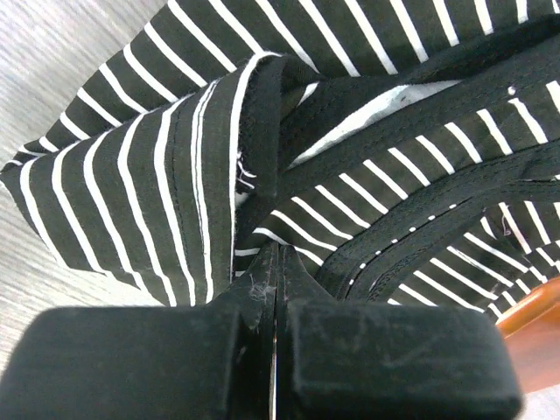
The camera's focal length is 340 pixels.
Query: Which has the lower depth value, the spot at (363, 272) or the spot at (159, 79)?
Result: The spot at (159, 79).
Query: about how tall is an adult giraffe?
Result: an adult giraffe usually stands around 4 to 6 metres tall.
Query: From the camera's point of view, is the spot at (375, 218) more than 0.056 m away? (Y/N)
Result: Y.
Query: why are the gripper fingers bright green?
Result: they're not green, they're black
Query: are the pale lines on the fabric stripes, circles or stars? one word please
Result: stripes
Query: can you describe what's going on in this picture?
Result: a crumpled piece of dark fabric with white lines lies on a light grey, wood-grained surface. black gripper fingers reach in from the bottom, right up against the fabric. part of a smooth orange object shows at the right edge.
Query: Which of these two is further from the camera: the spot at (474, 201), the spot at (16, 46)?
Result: The spot at (474, 201).
